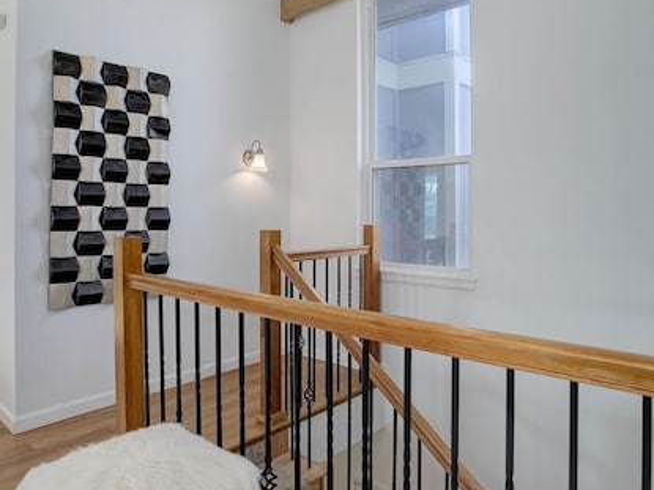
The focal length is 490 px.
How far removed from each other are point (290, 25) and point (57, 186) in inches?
90.1

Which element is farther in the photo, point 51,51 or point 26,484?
point 51,51

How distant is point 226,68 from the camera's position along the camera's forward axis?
138 inches

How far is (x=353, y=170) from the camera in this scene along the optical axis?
3561 millimetres

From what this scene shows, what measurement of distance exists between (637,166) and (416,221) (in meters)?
1.34

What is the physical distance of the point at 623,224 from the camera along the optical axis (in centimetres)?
246

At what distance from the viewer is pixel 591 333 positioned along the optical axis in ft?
8.48

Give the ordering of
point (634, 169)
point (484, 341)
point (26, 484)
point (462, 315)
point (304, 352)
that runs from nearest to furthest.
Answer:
1. point (484, 341)
2. point (26, 484)
3. point (634, 169)
4. point (462, 315)
5. point (304, 352)

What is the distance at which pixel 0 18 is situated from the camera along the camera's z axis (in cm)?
258

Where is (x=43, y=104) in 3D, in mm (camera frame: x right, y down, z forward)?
(-1548, -769, 2605)

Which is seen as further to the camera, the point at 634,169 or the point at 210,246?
the point at 210,246

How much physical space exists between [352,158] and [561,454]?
7.36 ft

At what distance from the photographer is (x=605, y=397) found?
2.54 metres

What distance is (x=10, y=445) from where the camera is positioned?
248 centimetres

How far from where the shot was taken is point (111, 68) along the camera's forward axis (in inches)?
111

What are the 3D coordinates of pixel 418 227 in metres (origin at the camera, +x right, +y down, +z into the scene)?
(0.63, -0.13, 3.32)

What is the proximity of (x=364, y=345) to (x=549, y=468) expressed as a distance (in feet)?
6.98

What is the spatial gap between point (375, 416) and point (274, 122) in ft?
7.61

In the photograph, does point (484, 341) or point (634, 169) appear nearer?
point (484, 341)

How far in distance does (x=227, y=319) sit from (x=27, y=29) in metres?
2.19

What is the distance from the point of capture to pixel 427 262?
327 cm

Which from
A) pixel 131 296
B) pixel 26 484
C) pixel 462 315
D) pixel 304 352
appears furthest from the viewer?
pixel 304 352

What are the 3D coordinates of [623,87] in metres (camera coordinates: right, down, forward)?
(1.51, -0.81, 2.42)
